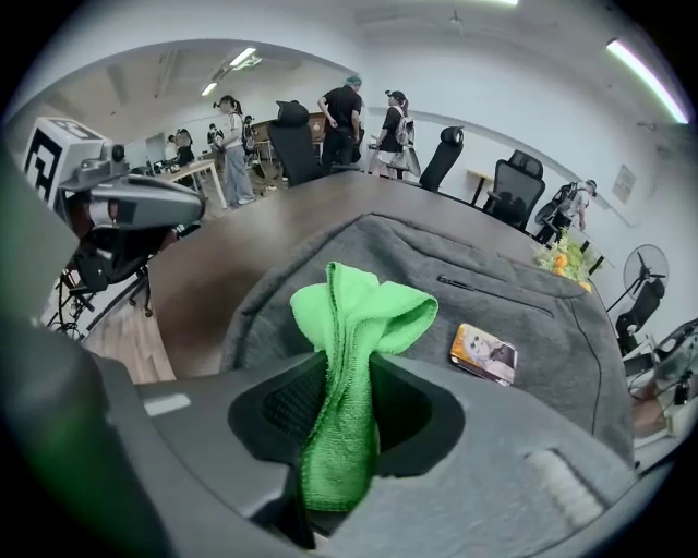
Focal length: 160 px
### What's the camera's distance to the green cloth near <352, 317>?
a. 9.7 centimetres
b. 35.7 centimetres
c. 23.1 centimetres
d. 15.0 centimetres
a

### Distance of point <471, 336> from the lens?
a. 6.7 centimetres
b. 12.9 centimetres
b

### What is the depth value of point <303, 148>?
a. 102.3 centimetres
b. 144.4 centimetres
a

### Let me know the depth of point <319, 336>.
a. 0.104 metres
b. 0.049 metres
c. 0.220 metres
a

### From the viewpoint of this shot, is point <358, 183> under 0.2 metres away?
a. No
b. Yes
a

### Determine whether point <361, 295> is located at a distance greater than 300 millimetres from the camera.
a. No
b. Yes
a

